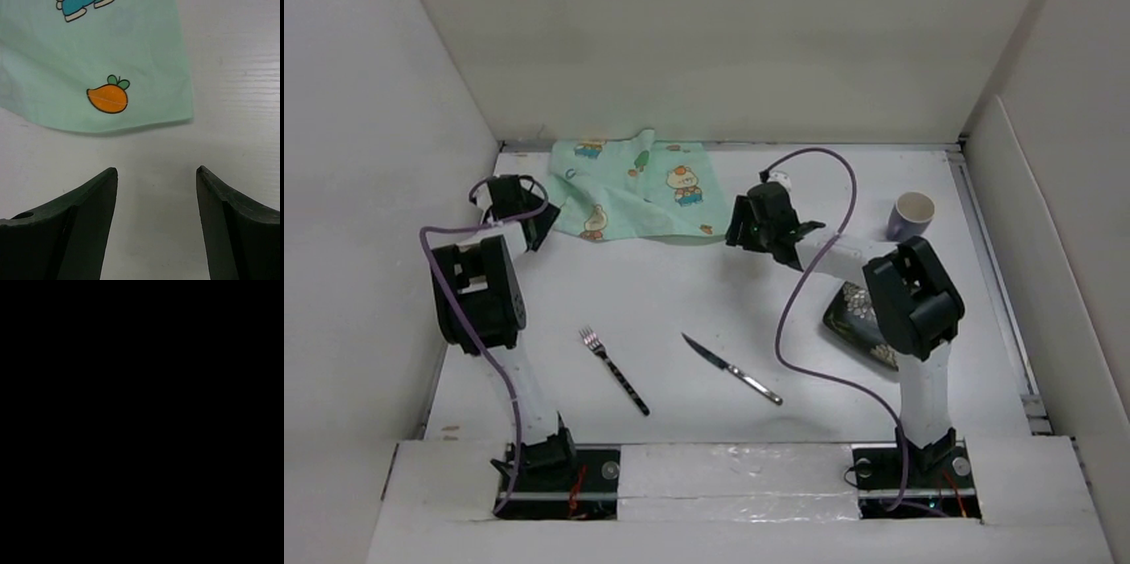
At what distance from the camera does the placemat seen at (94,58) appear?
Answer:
20.5 centimetres or so.
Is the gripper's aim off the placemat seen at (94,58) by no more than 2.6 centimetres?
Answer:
nope
